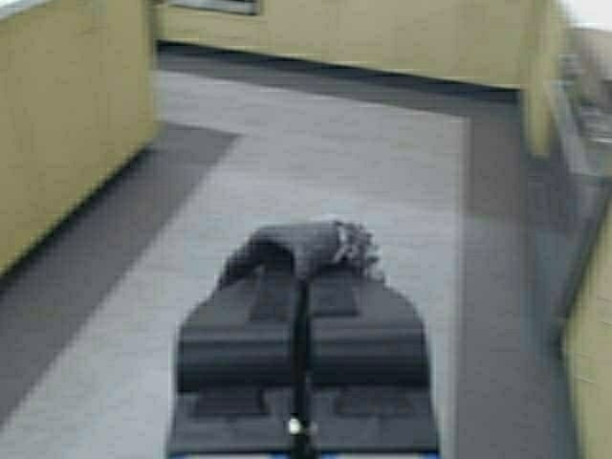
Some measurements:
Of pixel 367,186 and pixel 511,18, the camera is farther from pixel 511,18.
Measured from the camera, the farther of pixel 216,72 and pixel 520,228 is pixel 216,72.
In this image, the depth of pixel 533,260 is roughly 2.3 meters.
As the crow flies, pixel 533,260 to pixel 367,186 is 0.8 meters.
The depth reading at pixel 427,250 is 2.3 meters.
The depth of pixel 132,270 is 2.1 meters.
